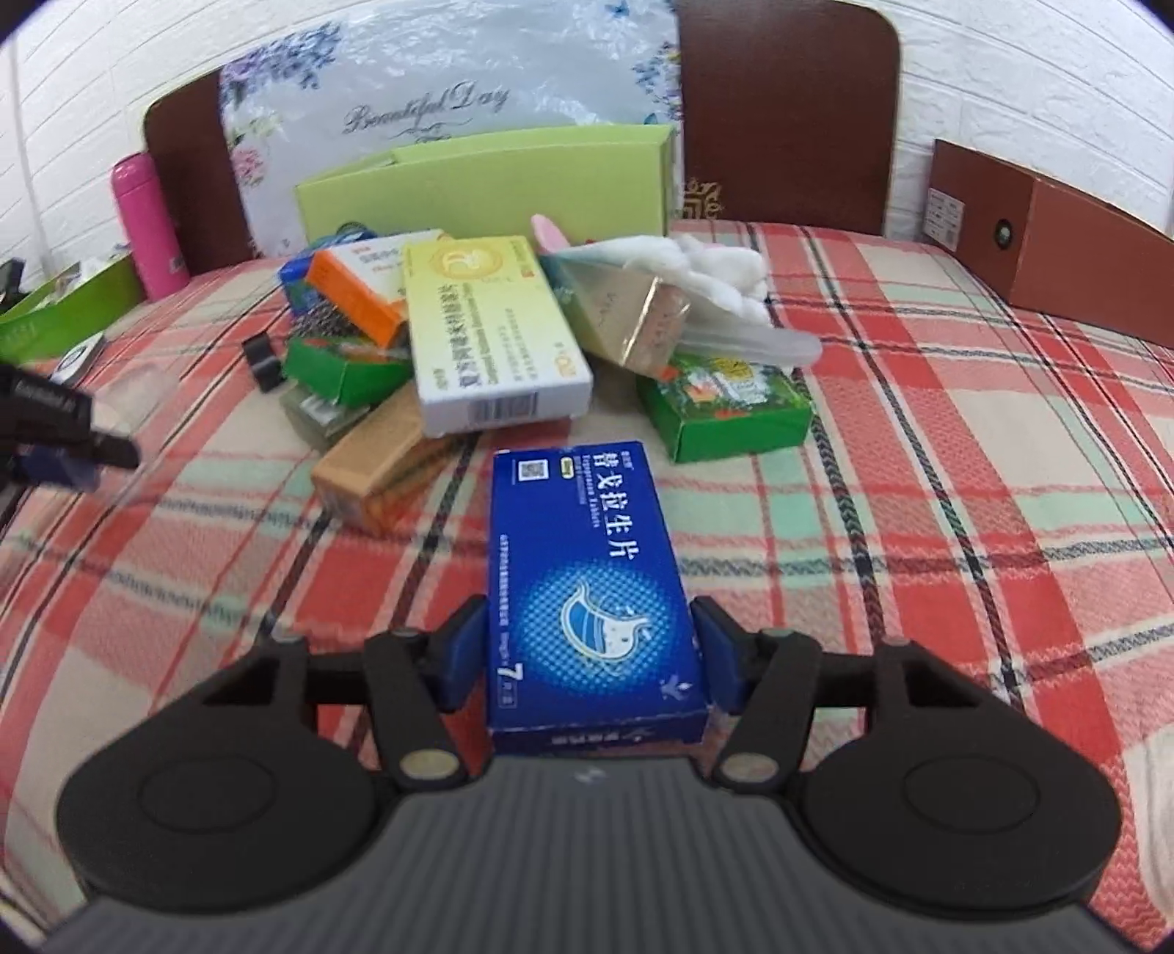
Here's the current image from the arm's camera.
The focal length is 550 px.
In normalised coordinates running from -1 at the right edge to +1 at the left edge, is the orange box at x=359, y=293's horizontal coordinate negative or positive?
Positive.
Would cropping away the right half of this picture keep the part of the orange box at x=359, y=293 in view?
Yes.
